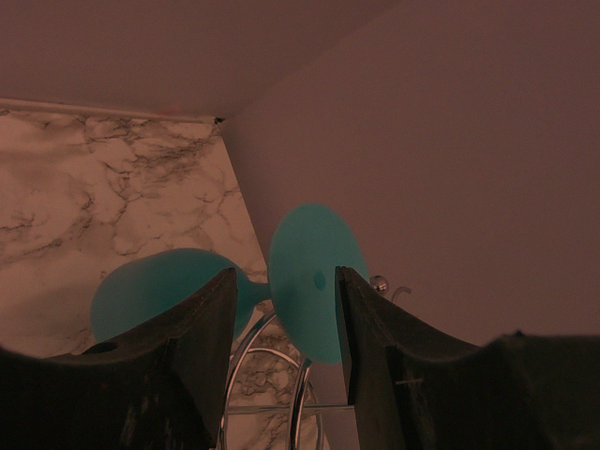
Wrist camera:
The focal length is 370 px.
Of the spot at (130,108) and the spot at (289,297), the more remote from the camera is the spot at (130,108).
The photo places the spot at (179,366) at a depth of 3.0 inches.
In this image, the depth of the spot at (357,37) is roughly 17.3 inches.
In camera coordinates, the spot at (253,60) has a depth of 17.0 inches.
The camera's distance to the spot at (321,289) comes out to 6.7 inches.
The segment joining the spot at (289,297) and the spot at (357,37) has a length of 15.5 inches.
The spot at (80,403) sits 1.9 inches from the camera.
